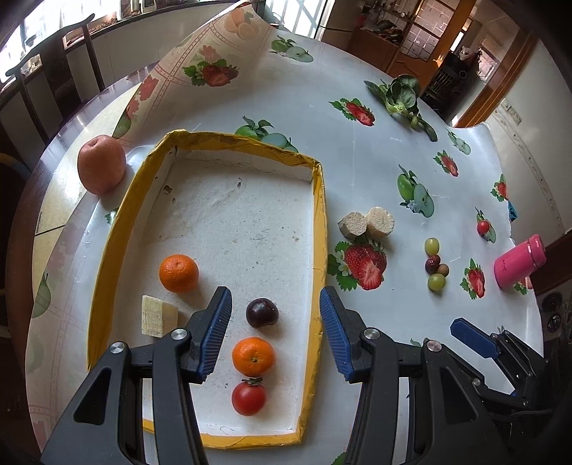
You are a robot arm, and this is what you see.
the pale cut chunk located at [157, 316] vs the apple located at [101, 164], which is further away That's the apple.
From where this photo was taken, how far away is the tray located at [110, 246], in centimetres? Approximately 15.2 centimetres.
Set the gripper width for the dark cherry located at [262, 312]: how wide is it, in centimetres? I'd put it at 2.8 centimetres.
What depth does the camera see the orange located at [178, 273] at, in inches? Maybe 6.7 inches.
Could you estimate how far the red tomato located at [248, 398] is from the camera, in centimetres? That's 14.0 centimetres.
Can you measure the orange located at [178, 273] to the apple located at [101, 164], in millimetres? They're about 164 millimetres apart.
